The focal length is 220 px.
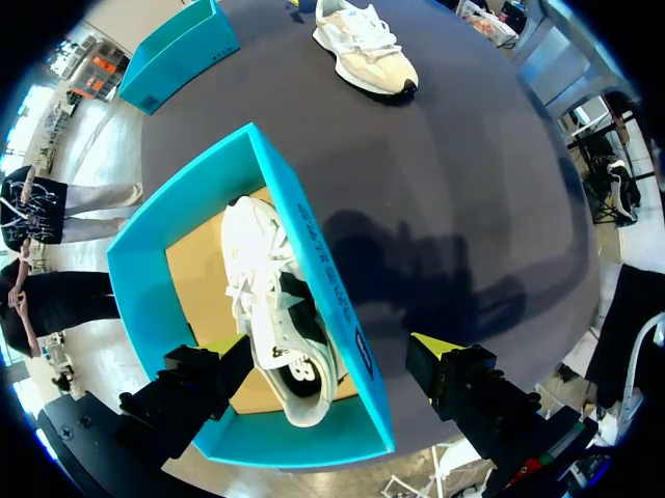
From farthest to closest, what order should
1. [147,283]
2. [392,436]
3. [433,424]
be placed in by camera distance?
[433,424] > [147,283] > [392,436]

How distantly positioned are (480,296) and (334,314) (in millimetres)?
259

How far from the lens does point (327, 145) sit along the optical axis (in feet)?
0.999

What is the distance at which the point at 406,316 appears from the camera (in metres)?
0.296

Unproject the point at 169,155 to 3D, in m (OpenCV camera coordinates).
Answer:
(-0.341, -0.211, 0.338)

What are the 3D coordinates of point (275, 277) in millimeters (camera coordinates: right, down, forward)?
(-57, 24, 221)

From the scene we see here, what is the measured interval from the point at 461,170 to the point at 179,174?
0.383 metres

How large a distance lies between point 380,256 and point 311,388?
0.208 metres

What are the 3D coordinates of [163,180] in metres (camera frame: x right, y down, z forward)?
(-0.347, -0.155, 0.340)

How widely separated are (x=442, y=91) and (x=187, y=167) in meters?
0.419

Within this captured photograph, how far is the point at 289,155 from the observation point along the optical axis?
0.311 meters

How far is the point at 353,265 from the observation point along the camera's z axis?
30.3cm

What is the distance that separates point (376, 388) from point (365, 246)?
18.6 cm

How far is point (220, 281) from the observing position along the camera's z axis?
32.0cm

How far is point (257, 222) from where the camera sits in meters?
0.239

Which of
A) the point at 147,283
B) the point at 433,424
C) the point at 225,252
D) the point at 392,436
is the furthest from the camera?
the point at 433,424

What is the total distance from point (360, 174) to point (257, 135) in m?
0.170

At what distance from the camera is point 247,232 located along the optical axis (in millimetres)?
238

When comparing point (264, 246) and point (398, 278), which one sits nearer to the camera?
point (264, 246)

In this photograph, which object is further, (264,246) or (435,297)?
(435,297)

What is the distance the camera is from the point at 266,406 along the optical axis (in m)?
0.320

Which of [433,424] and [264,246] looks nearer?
[264,246]

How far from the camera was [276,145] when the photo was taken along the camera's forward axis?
0.313 metres
